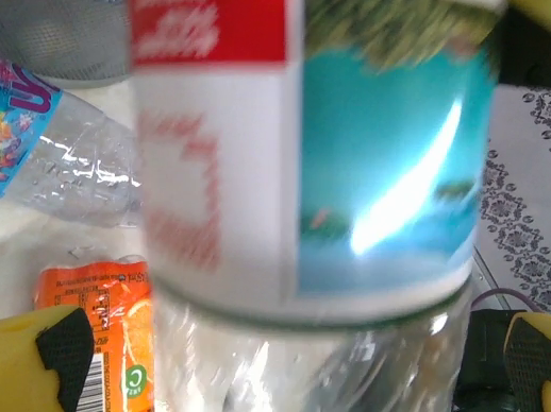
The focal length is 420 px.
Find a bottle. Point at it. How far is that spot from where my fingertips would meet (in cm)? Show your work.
Where the fingertips would meet: at (298, 330), depth ≈ 9.4 cm
Bottle: at (40, 148), depth ≈ 21.5 cm
Ahead = object depth - fingertip depth = 21.5 - 9.4 = 12.1 cm
Right of the fingertips ≈ -13.2 cm
Down from the fingertips ≈ -5.0 cm
Total distance = √(ahead² + right² + down²) = √(12.1² + (-13.2)² + (-5.0)²) = 18.6 cm
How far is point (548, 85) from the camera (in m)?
0.113
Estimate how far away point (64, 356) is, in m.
0.084
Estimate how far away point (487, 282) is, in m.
0.690
